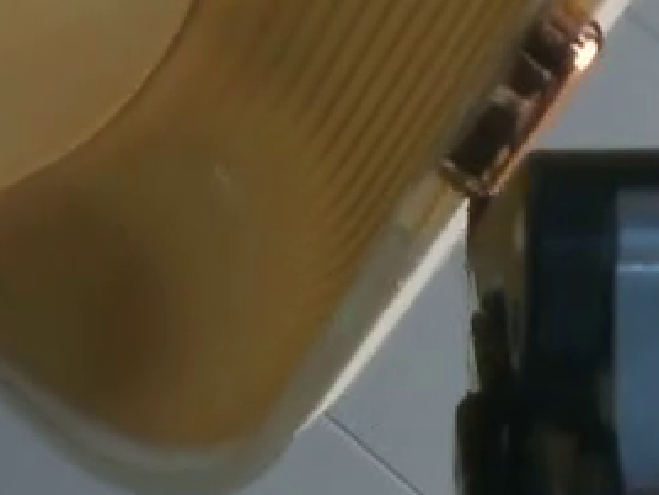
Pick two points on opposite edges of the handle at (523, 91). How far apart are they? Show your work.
Physical size ≈ 4.2 cm
Edges: (452, 186), (585, 11)
Size in pixels = sqrt((585 - 452)^2 + (186 - 11)^2) = 220 px
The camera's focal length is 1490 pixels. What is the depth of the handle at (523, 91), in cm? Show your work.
Depth = focal length * physical size / size in pixels = 1490 * 4.2 / 220 = 28.4 cm
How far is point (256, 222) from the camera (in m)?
0.417
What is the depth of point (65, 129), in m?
0.457
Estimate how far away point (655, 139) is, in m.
1.182
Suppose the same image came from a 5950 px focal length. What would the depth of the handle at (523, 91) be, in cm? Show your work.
Depth = focal length * physical size / size in pixels = 5950 * 4.2 / 220 = 113.6 cm
